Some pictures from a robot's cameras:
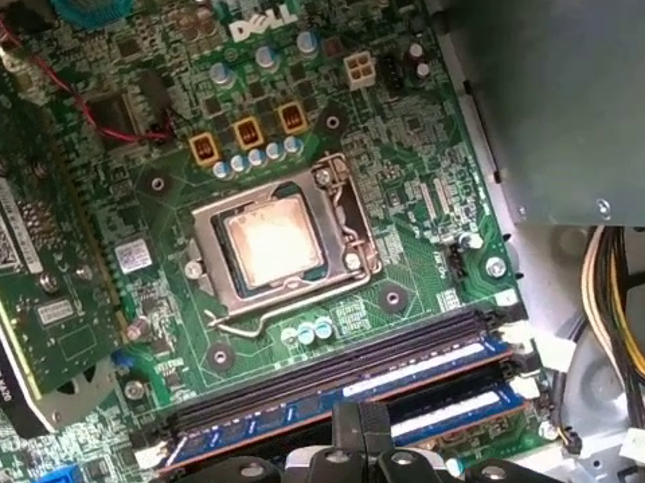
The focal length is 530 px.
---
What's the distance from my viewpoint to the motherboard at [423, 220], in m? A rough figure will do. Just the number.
0.22

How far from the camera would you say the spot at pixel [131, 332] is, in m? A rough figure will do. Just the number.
0.21

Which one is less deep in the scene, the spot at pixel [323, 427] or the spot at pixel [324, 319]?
spot at pixel [323, 427]

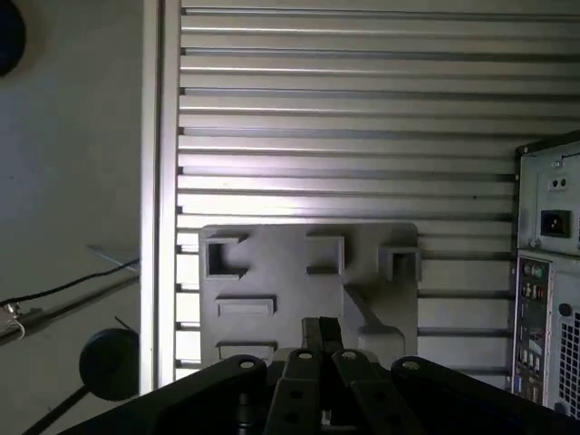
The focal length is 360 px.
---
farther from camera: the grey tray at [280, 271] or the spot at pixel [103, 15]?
spot at pixel [103, 15]

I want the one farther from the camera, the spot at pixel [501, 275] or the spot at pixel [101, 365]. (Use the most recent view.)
spot at pixel [101, 365]

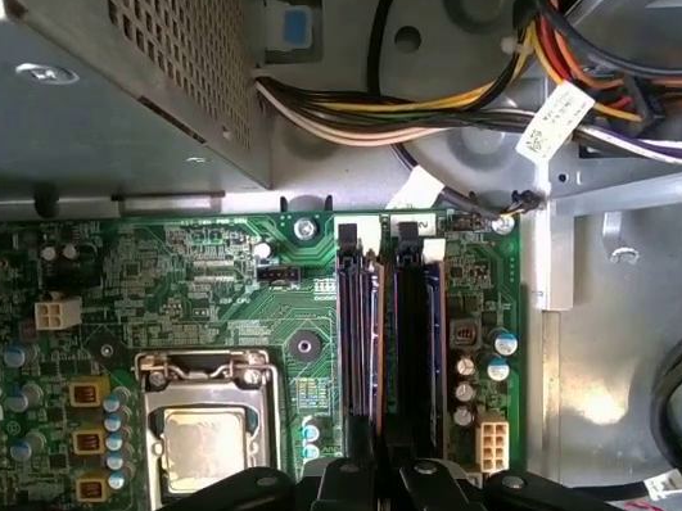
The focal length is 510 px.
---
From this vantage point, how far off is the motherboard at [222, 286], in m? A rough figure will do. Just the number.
0.19

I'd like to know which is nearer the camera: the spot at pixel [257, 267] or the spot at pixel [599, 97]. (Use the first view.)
spot at pixel [599, 97]

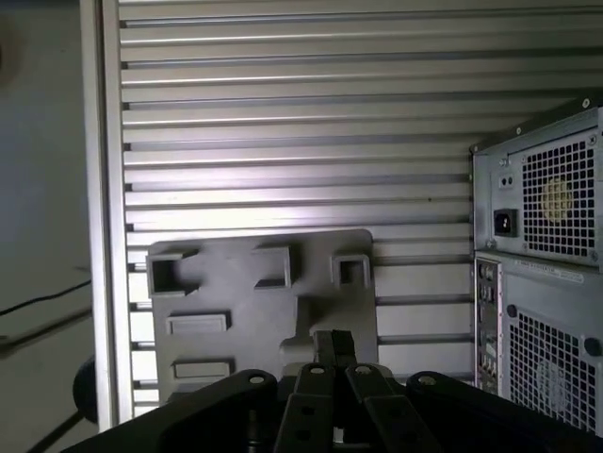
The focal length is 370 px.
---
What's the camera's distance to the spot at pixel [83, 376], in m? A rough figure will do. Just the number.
1.14

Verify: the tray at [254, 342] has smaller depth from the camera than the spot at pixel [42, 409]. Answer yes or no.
yes

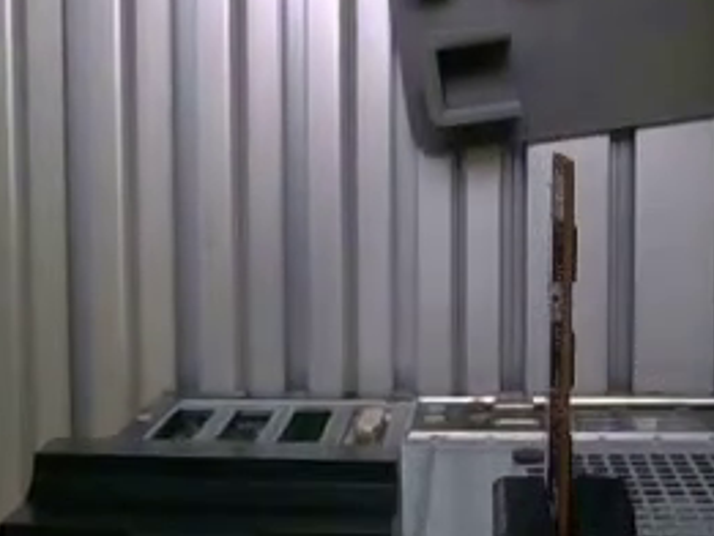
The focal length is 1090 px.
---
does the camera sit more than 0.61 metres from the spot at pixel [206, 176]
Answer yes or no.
no

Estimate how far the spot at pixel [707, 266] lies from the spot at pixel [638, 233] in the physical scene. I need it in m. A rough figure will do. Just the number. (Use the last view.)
0.03

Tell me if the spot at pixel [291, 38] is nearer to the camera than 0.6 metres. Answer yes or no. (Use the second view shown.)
yes

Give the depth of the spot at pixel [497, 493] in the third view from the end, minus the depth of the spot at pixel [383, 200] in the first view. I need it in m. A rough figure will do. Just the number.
-0.11

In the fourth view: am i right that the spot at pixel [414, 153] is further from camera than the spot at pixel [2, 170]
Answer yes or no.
no

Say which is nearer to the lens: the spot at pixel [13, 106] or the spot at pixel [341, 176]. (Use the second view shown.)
spot at pixel [341, 176]

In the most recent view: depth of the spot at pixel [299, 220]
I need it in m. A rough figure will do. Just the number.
0.39

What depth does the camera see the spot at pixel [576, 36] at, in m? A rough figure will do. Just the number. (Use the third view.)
0.11

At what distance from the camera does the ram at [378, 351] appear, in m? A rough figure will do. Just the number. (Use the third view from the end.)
0.16

